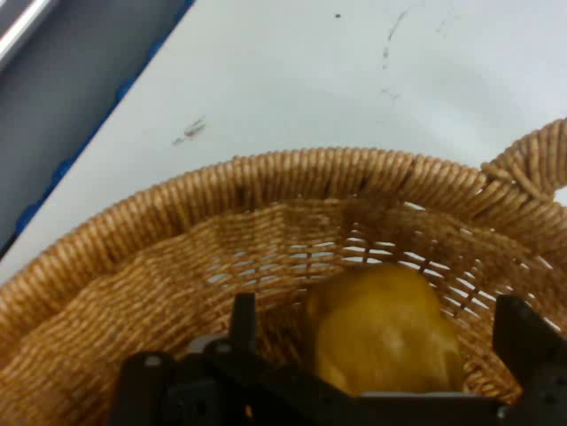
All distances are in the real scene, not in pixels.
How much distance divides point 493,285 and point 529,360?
0.179ft

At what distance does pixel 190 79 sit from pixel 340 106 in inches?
3.11

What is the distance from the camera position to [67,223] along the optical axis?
9.87 inches

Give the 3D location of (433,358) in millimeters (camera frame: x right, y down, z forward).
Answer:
(47, 46, 171)

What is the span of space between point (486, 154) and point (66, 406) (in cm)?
21.7

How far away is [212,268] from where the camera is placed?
200 mm

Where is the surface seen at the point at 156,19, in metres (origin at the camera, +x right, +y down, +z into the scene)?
(-0.075, -0.114, 0.318)

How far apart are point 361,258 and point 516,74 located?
0.151 meters

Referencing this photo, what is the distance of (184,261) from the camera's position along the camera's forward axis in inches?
7.61

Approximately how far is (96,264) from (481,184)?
124 mm

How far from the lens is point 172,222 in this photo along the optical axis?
0.175 m

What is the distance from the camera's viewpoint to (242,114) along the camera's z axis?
0.893ft

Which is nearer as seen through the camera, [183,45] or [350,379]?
[350,379]

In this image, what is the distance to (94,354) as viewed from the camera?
0.643ft

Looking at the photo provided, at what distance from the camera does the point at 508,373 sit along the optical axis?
0.213m

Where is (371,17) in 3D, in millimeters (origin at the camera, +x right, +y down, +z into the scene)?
(47, -106, 292)

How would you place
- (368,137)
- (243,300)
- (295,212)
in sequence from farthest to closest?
(368,137), (295,212), (243,300)

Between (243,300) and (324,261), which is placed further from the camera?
(324,261)

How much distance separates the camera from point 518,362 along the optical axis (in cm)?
15.4

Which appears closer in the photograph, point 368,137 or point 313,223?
point 313,223

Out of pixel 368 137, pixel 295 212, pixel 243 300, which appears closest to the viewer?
pixel 243 300

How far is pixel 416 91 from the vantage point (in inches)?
10.99

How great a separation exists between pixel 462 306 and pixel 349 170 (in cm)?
7.9
